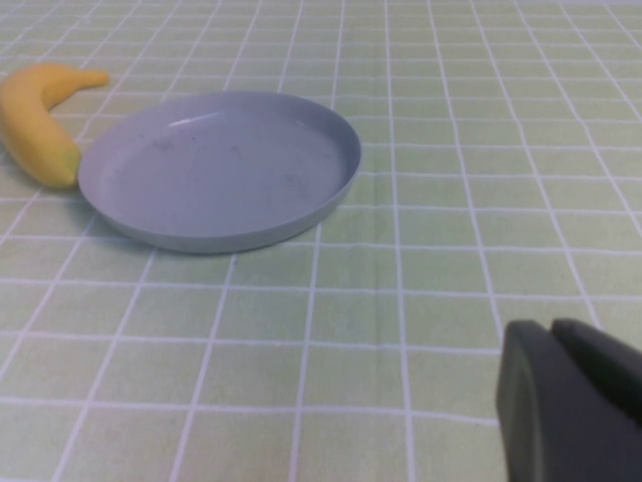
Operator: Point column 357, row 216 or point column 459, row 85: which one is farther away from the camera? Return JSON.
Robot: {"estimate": "point column 459, row 85"}
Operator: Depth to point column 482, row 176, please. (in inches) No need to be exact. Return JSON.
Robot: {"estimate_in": 17}
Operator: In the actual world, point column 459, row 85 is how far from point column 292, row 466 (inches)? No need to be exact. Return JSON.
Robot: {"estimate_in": 15}
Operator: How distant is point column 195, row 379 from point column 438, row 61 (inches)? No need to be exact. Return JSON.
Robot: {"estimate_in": 16}
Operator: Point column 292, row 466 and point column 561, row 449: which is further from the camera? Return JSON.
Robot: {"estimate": "point column 292, row 466"}
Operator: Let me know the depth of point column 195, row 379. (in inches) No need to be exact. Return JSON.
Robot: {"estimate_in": 12}
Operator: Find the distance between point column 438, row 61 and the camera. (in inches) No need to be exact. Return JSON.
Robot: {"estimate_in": 23}
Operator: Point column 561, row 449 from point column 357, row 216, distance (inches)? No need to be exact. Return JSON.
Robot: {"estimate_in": 13}
